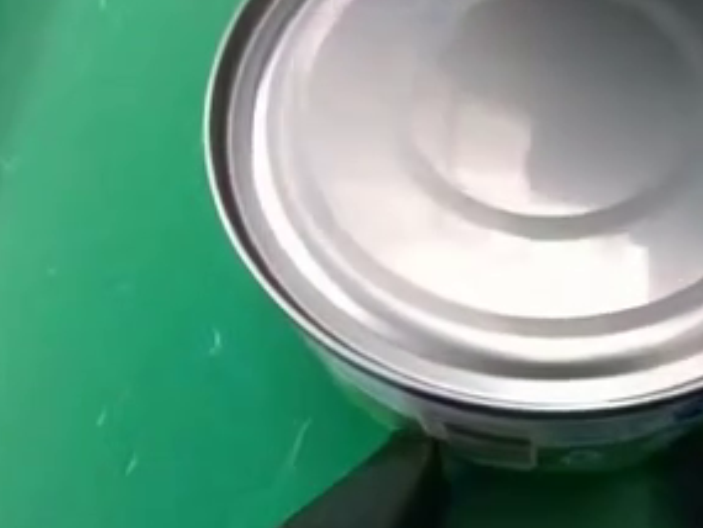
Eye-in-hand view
Prompt: Does point 72,230 sit beyond the 300 millimeters mark from the camera? Answer yes or no.
Response: No

Prompt: Tell me the distance from the viewpoint to the silver-lidded can at 561,154. In mm, please. Leave out the unit.
Response: 88

Prompt: Range to point 506,62 in mm? Leave out the unit.
Response: 94

Prompt: From the camera's point of view, is point 548,260 more than 47 millimeters away? Answer yes or no.
Response: Yes

Prompt: distance point 561,122 and the silver-lidded can at 561,154
In mm, please. Leave out the unit.
Response: 4

